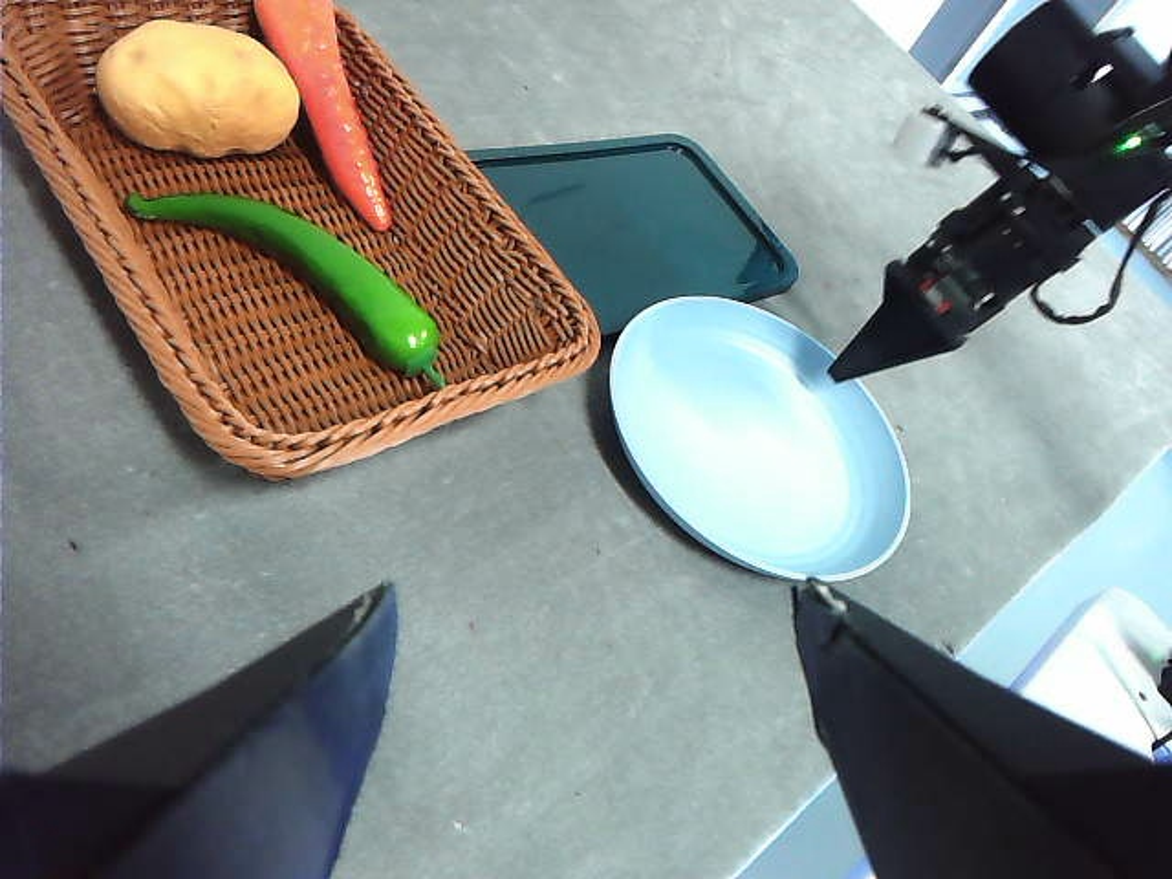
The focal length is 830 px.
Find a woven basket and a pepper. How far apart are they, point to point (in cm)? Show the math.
Woven basket: at (531, 328), depth ≈ 43.7 cm
Pepper: at (301, 262), depth ≈ 39.8 cm
Offset in the image plane ≈ 11.0 cm
Depth offset = 43.7 − 39.8 = 3.9 cm
Total distance = √(offset in the image plane² + depth offset²) = √(11.0² + 3.9²) = 11.7 cm
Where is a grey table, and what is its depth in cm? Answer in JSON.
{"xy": [550, 643], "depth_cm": 37.1}
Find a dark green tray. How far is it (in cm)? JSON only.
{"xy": [632, 211], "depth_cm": 57.9}
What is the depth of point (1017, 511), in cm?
56.7
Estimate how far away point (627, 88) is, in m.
0.677
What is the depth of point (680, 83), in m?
0.720
